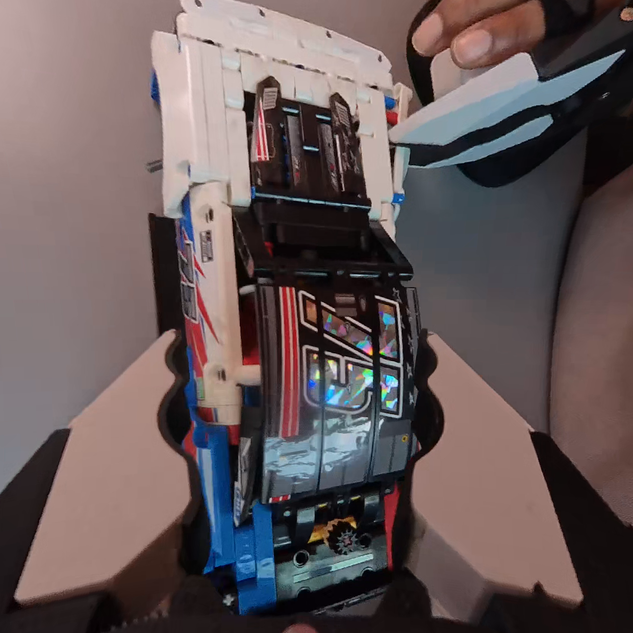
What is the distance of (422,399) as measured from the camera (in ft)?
0.335

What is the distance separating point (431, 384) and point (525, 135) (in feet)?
0.688

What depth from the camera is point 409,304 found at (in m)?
0.179

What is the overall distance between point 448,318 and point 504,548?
0.227 metres

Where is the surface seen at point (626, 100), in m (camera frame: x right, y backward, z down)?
(0.170, -0.250, -0.114)

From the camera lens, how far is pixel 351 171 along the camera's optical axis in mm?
195

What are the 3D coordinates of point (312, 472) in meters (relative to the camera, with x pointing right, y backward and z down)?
(-0.001, -0.149, 0.061)

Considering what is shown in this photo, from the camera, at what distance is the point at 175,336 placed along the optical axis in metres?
0.124

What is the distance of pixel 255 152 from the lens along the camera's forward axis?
0.582 feet

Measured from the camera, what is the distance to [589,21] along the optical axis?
0.665 ft

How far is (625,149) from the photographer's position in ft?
1.254

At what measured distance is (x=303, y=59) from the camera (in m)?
0.199

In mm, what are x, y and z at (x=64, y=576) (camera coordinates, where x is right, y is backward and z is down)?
(-38, -55, 39)

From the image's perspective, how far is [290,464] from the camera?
14.5 cm
